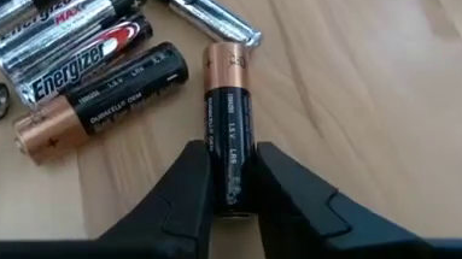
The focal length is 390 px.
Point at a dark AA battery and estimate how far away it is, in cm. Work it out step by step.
Position in the image: (224, 58)
Opposite edges: (228, 42), (231, 216)
Apparent size = √((231 - 228)² + (216 - 42)²) = 174 px
Physical size ≈ 4.5 cm
Distance from the camera = focal length · physical size / apparent size = 390 · 4.5 / 174 = 10.1 cm
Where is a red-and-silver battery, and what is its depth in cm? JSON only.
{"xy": [29, 48], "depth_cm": 10.5}
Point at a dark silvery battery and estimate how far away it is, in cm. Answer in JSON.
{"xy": [187, 1], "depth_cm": 11.7}
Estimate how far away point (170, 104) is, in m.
0.10
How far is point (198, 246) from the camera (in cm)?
6.4
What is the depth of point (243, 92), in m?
0.10
